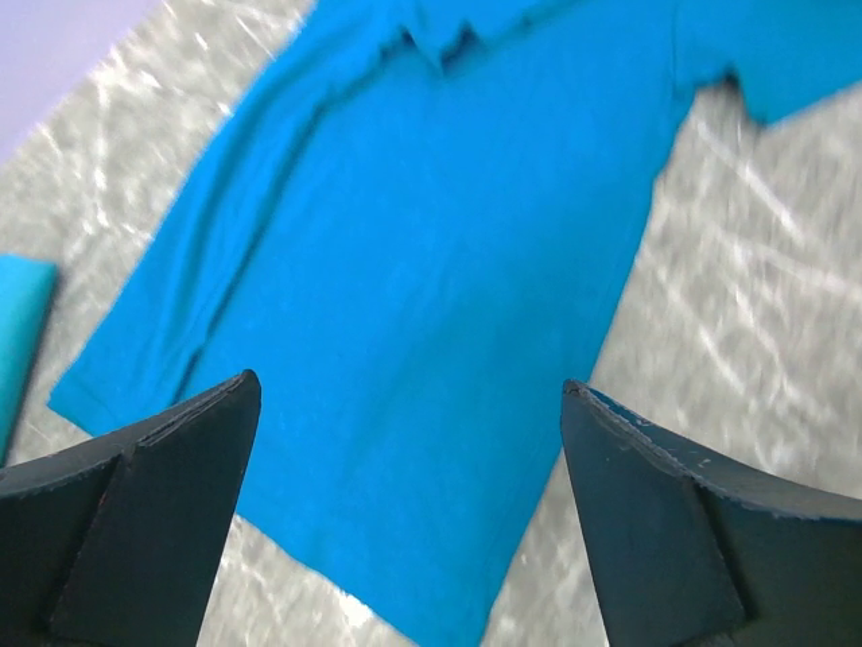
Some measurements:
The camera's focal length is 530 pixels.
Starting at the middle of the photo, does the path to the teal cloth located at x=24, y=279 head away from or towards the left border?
towards
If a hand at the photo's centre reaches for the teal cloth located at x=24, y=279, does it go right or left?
left
